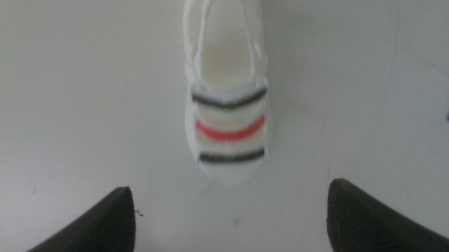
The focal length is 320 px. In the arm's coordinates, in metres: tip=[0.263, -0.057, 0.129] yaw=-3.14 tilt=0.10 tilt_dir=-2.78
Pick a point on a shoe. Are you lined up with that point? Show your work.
Shoe: pixel (228, 111)
Going straight down, the gripper lands at: (219, 141)
Offset right in the picture ≈ 0.005 m
Offset up in the picture ≈ 0.019 m
Picture right, in the arm's axes = (cos(yaw), sin(yaw)) = (cos(-3.14), sin(-3.14)) = (-1.000, -0.002)
Picture up, in the arm's axes = (-sin(yaw), cos(yaw)) = (0.002, -1.000)
Move = offset right × picture right + offset up × picture up = 0.005 × (-1.000, -0.002) + 0.019 × (0.002, -1.000) = (-0.005, -0.019) m
Goal = tip + move = (0.263, -0.057) + (-0.005, -0.019) = (0.258, -0.076) m
Length of the move = √((-0.005)² + (-0.019)²) = 0.01965 m
Lined up (within 0.02 m)? 0.01965 < 0.02, so yes
